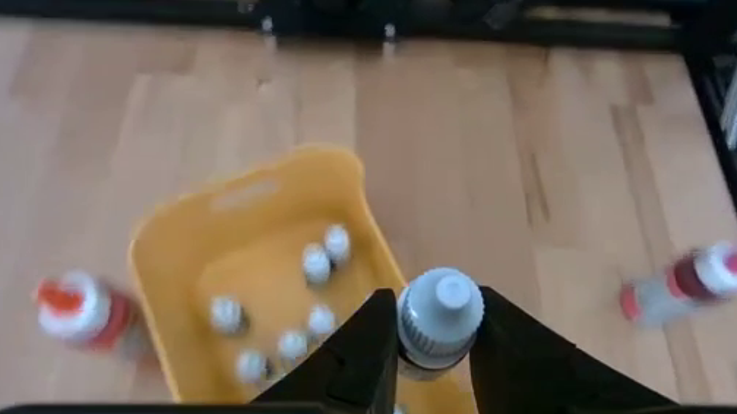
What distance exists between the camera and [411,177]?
1.265 ft

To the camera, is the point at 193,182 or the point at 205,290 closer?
the point at 205,290

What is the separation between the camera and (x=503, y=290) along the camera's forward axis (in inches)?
13.68

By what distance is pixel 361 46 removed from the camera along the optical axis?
443 mm

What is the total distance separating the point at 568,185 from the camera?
15.36 inches

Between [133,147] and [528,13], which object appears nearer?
[133,147]

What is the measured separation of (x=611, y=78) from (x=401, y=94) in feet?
0.68

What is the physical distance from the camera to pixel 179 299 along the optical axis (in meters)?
0.30

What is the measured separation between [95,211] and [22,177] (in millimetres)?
64

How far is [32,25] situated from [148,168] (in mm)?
185

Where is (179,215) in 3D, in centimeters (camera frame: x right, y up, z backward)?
(-11.1, -0.5, -28.4)

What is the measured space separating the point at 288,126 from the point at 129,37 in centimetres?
16.9

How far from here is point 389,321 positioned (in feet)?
0.28

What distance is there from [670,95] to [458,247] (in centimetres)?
27.1

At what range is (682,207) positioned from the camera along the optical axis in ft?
1.27

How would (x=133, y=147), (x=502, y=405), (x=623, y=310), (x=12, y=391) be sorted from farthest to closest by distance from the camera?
1. (x=133, y=147)
2. (x=623, y=310)
3. (x=12, y=391)
4. (x=502, y=405)

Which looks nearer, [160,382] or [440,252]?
[160,382]

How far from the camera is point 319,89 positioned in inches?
16.48

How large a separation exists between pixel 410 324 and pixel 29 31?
0.49 meters

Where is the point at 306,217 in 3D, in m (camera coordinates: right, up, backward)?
(-0.044, -0.008, -0.339)

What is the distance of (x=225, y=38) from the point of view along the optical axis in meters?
0.44

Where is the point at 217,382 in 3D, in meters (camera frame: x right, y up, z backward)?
(-0.093, -0.109, -0.292)

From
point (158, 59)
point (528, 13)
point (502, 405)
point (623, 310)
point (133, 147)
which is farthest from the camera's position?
point (528, 13)
